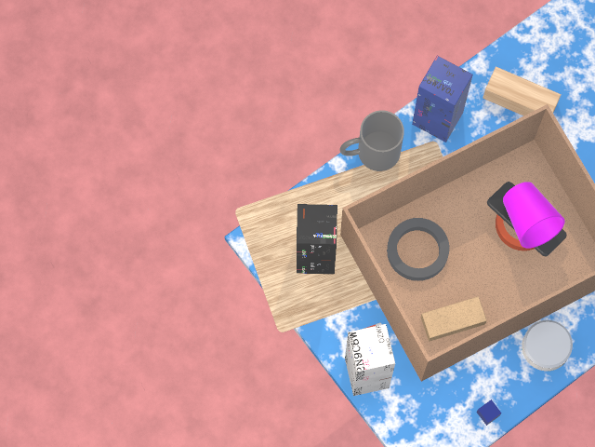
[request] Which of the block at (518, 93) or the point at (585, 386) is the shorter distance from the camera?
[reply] the block at (518, 93)
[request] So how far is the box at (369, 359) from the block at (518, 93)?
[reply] 0.61 m
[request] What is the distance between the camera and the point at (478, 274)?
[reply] 3.26 m
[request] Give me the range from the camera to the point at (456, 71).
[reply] 3.16 m
